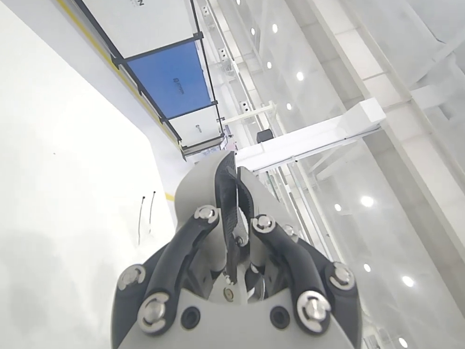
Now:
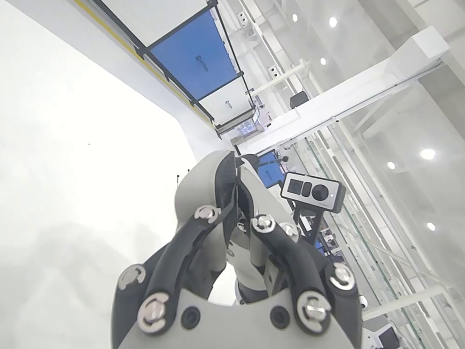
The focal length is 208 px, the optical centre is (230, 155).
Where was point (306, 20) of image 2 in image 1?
[278, 70]
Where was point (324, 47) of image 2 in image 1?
[290, 95]
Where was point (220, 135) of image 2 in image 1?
[185, 157]
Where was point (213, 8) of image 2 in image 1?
[197, 40]
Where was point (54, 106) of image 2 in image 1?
[20, 108]
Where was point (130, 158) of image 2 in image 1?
[92, 173]
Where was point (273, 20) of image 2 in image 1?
[250, 63]
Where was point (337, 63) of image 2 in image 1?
[300, 111]
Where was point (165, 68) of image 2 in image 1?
[139, 82]
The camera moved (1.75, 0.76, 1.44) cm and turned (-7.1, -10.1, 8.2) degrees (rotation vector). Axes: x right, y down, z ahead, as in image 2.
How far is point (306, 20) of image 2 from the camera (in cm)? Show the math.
Same point in image 1: (278, 70)
Lens distortion: small
Without the rotation = (278, 70) rotated by (7.1, 10.1, -8.2) degrees = (307, 23)
Disparity in y = 23 - 20 = 3 px, too small to triangulate
Estimated depth: about 427.6 cm
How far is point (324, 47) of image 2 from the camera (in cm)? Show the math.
Same point in image 1: (290, 95)
Lens distortion: small
Without the rotation = (290, 95) rotated by (7.1, 10.1, -8.2) degrees = (324, 49)
Disparity in y = 49 - 47 = 2 px, too small to triangulate
Estimated depth: about 412.1 cm
